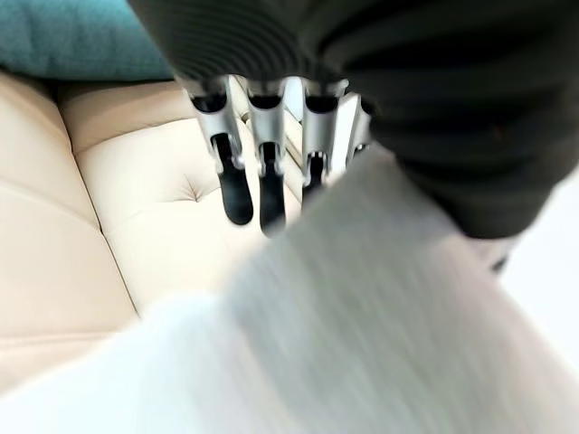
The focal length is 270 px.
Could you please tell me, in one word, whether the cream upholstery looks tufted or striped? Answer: Tufted
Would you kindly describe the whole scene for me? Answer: A robotic hand with metallic and black fingers reaches in from the top of the view, above a padded seat. A blurry grey and white object fills much of the foreground, and there is something soft and coloured in the top left corner.
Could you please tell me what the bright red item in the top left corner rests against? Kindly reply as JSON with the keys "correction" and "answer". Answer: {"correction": "The item in the top left corner is teal, not bright red.", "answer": "It rests against the cream upholstered seat."}
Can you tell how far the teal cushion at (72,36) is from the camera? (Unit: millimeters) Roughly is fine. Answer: 469 mm
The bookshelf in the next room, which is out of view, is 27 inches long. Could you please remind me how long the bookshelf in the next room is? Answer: 27 inches long
